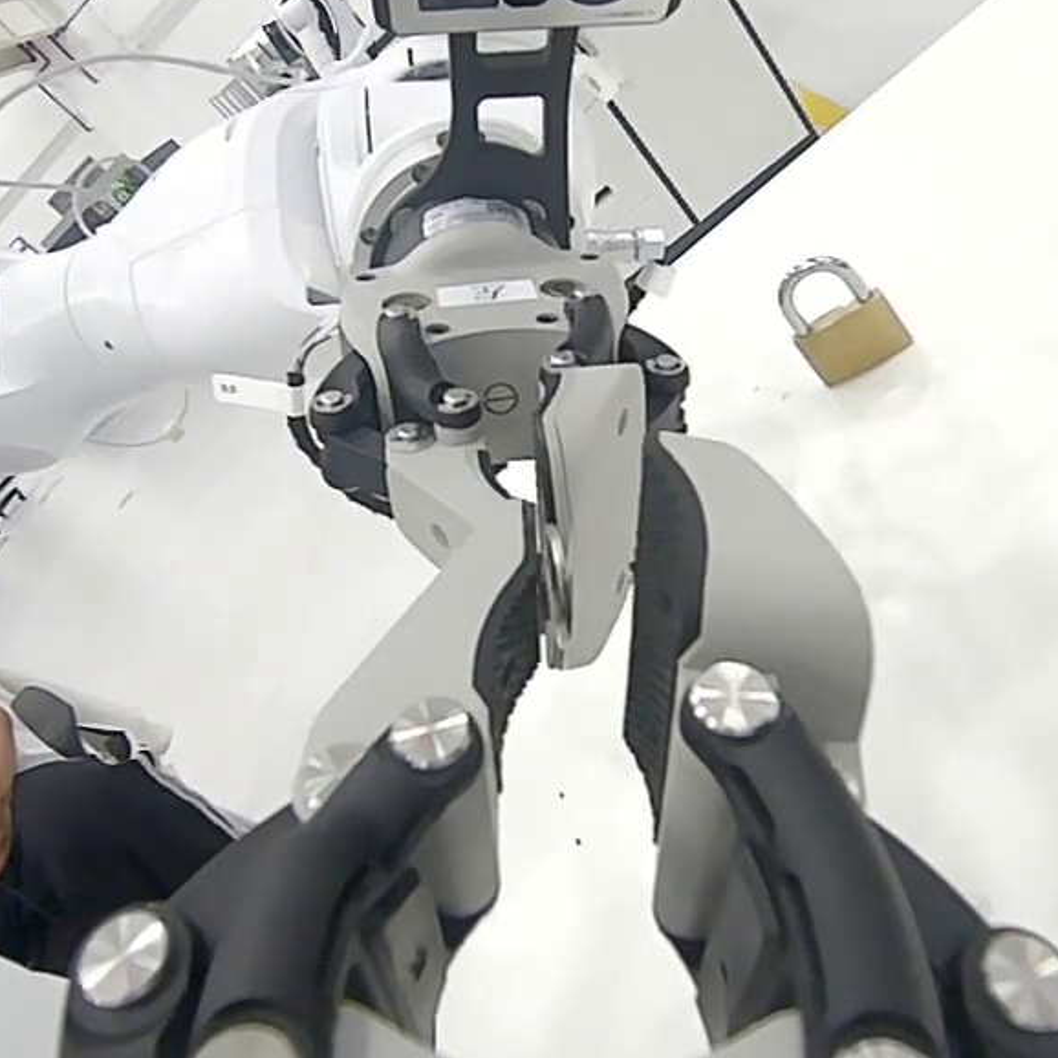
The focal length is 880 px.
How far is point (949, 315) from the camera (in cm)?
39.4
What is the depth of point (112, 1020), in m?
0.068
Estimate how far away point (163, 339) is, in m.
0.381
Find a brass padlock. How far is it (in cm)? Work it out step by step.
Pixel: (852, 341)
Edges: (796, 341), (877, 292)
Span in the image = sqrt((877 - 796)**2 + (341 - 292)**2) = 95 px
True span ~ 4.1 cm
Distance = focal length * true span / span in the image = 880 * 4.1 / 95 = 38.0 cm
